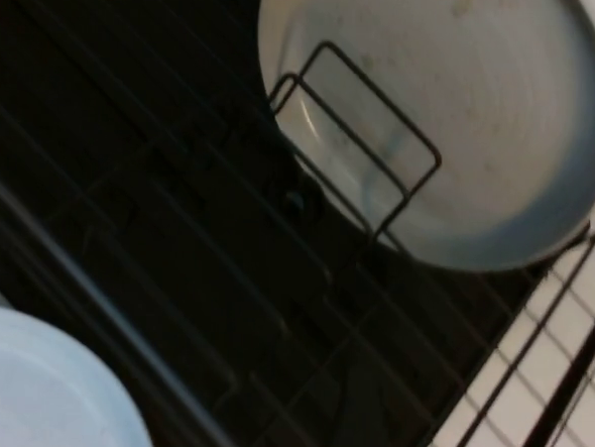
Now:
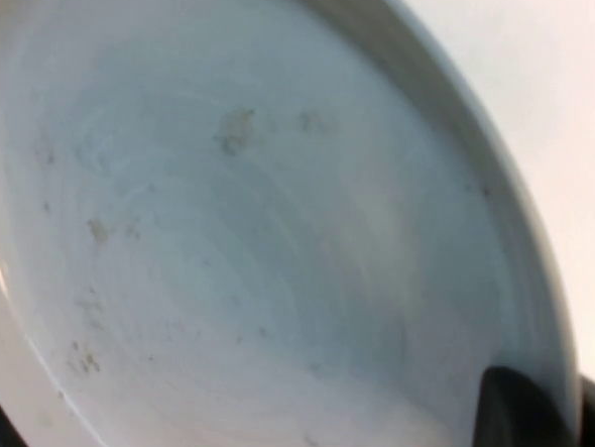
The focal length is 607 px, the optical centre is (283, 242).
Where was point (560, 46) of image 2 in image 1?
out of view
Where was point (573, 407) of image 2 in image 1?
on the gripper
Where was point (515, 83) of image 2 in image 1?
out of view
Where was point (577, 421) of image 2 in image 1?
on the gripper
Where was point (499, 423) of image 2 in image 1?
on the gripper
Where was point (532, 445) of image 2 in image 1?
on the gripper
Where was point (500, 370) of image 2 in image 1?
on the gripper
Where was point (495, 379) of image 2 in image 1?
on the gripper
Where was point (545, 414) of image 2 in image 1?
on the gripper
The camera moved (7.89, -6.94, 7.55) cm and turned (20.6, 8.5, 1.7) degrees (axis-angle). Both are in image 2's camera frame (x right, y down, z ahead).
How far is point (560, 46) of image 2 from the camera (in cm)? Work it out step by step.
In image 1: out of view, so can't triangulate
Estimated depth ≈ 20.1 cm
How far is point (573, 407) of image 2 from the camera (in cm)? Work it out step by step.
In image 1: it moves with the camera, so can't triangulate
Estimated depth ≈ 9.8 cm
